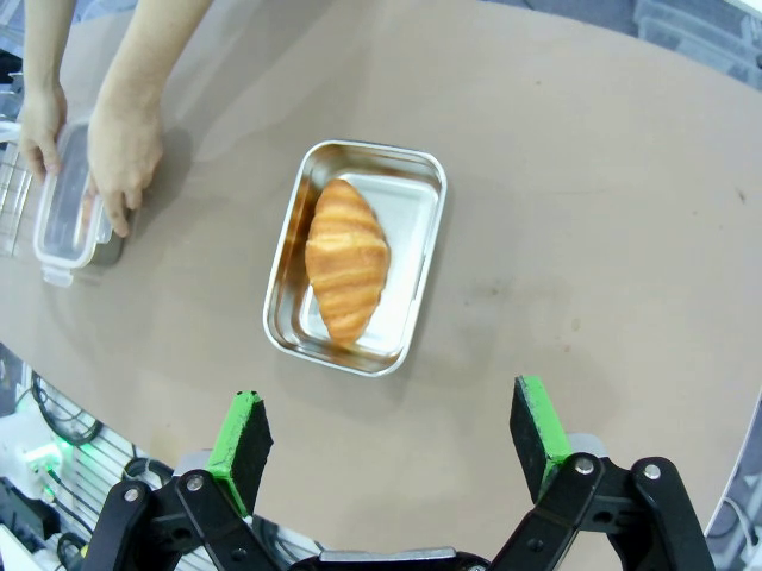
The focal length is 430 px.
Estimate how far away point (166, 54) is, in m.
0.314
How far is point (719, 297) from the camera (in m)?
0.318
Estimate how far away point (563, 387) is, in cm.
35.1
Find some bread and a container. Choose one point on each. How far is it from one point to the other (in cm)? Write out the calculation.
Bread: pixel (348, 250), depth: about 35.0 cm
Container: pixel (400, 181), depth: about 38.9 cm
Difference across the image: about 8.1 cm
Depth difference = 38.9 - 35.0 = 3.9 cm
Straight-line distance = sqrt(difference across the image^2 + depth difference^2) = sqrt(8.1^2 + 3.9^2) = 9.0 cm
